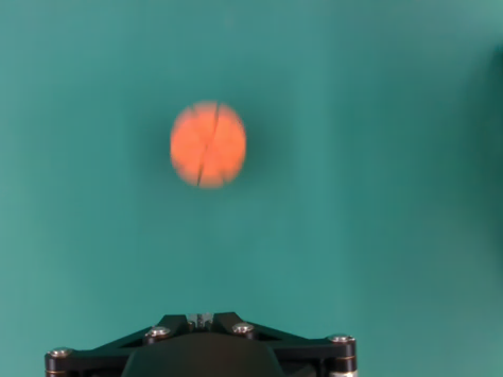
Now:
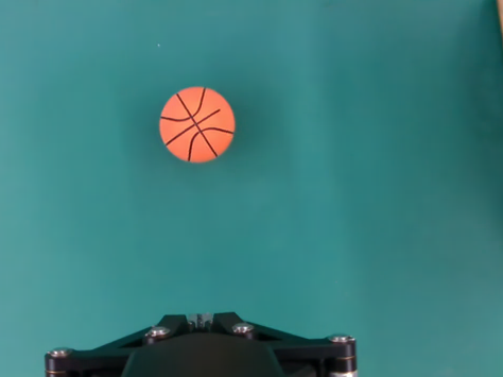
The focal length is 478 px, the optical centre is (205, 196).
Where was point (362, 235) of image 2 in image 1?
[361, 264]
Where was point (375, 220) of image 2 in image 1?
[374, 250]
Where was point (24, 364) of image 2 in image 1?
[9, 372]
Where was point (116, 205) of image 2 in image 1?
[117, 216]
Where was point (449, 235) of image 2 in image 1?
[446, 270]
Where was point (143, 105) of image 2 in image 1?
[154, 118]
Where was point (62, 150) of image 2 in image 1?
[67, 156]
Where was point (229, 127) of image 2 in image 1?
[239, 148]
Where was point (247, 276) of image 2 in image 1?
[244, 297]
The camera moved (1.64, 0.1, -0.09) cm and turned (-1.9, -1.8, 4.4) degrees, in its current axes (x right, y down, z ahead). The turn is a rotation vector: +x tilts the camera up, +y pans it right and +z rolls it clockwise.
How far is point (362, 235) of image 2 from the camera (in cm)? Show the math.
Match in image 1: (361, 264)
Lens distortion: small
Corrected for the turn = (361, 264) rotated by (1.9, 1.8, -4.4) degrees = (381, 236)
Disparity in x = 381 − 362 = 19 px
Pixels from centre = 381 − 205 = 176 px
Depth = (focal length × move right − pixels from centre × move ahead) / disparity = (478 × 1.64 − 176 × (-0.09)) / 19 = (783.92 − (-15.84)) / 19 = 799.76 / 19 = 42.1 cm
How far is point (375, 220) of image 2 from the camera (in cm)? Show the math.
Match in image 1: (374, 250)
Lens distortion: small
Corrected for the turn = (374, 250) rotated by (1.9, 1.8, -4.4) degrees = (394, 221)
Disparity in x = 394 − 375 = 19 px
Pixels from centre = 394 − 205 = 189 px
Depth = (focal length × move right − pixels from centre × move ahead) / disparity = (478 × 1.64 − 189 × (-0.09)) / 19 = (783.92 − (-17.01)) / 19 = 800.93 / 19 = 42.2 cm
